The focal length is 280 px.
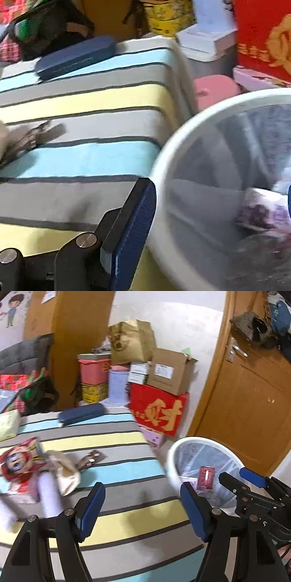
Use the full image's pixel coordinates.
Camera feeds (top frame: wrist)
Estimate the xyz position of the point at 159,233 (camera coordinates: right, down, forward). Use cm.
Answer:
(0.8, 6.2, 19.4)

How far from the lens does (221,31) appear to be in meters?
0.94

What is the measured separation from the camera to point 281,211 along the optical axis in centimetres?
28.7

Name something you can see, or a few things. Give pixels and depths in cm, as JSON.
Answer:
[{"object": "purple wrapper", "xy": [263, 210], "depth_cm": 30.2}]

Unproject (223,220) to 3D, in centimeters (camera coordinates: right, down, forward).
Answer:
(8.7, 8.9, 31.2)

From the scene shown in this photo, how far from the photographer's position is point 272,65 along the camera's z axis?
0.85 m

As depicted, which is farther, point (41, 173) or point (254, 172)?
point (254, 172)

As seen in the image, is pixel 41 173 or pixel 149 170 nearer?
pixel 149 170

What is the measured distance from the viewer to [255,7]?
0.76 meters

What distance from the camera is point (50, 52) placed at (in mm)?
886

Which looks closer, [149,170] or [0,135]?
[149,170]

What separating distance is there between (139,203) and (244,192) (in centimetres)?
27.7

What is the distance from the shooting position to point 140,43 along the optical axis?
45.7 centimetres

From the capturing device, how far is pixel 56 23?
2.906 feet

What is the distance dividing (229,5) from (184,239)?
900mm

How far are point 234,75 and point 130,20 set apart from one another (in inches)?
20.73

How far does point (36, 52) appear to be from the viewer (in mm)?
804

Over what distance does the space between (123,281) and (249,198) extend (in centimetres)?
27.5
